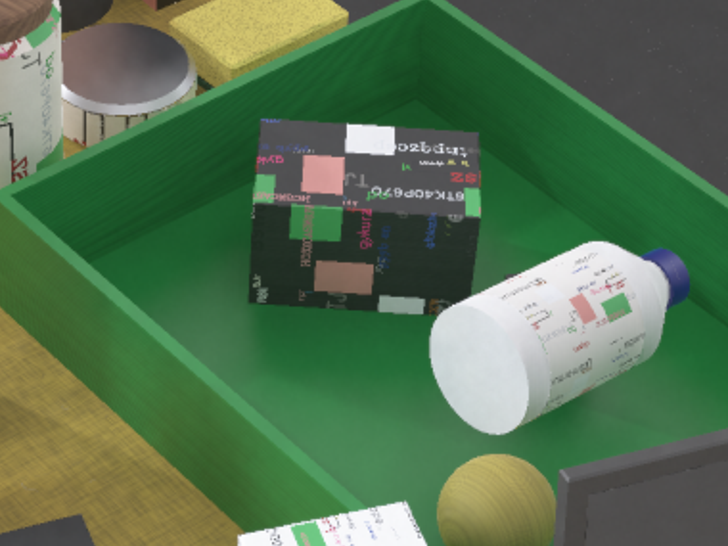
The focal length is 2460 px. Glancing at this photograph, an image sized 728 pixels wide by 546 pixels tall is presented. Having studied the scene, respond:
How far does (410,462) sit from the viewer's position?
1.217 m

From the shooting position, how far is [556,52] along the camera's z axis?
2.907 m

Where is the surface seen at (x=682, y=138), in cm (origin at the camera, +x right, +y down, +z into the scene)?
(36.1, -15.2, 280.0)

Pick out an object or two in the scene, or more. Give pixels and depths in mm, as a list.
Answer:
- box [364,217]: 1254 mm
- bottle [552,332]: 1149 mm
- ball [497,514]: 1128 mm

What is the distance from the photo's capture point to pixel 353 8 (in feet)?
9.667

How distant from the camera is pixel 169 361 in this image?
116.5cm

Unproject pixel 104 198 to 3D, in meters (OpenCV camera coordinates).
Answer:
(-0.136, -0.039, 1.290)

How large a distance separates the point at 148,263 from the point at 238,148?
84 millimetres

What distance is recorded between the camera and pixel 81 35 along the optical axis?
1.408 meters

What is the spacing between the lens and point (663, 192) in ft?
4.270

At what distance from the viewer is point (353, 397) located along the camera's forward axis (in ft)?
4.096

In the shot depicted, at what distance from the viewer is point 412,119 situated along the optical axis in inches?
56.00
